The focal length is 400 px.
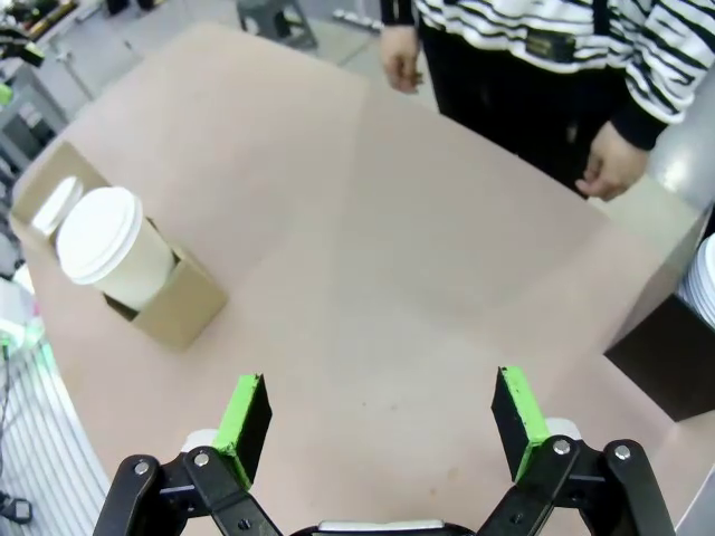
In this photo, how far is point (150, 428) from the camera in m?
0.381

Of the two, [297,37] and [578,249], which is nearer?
[578,249]

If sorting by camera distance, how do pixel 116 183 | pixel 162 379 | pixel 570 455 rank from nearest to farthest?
pixel 570 455, pixel 162 379, pixel 116 183

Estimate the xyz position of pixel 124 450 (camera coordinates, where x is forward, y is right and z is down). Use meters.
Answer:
(0.373, -0.259, 0.193)

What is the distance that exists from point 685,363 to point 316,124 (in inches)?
19.97

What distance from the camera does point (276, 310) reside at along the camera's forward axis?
416 millimetres

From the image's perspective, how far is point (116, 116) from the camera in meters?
0.675

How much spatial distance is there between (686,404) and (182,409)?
1.591ft

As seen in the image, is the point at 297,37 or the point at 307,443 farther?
the point at 297,37

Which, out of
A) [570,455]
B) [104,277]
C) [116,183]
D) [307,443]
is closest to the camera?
[570,455]

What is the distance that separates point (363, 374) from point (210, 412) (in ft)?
0.528

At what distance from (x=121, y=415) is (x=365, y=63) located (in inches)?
82.72

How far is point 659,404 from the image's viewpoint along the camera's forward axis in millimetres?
294

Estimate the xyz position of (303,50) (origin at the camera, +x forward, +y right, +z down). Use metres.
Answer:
(2.173, -0.325, -1.355)

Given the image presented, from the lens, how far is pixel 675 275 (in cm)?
24.2

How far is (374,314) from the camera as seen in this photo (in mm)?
395

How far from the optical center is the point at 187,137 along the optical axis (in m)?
0.579

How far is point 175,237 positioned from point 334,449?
0.329 metres

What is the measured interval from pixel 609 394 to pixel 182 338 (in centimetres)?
42.9

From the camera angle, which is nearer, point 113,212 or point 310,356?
point 113,212

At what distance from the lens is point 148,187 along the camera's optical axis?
0.546 m

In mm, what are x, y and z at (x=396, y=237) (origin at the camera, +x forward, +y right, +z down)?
(429, 41, -42)

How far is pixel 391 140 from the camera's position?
49.3cm
